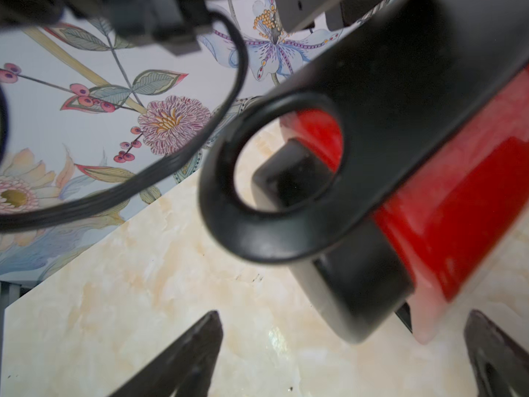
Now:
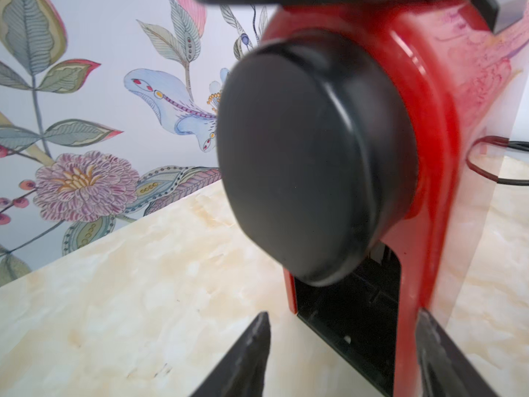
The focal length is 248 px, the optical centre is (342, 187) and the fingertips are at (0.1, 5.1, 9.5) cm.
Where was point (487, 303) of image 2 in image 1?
[528, 259]
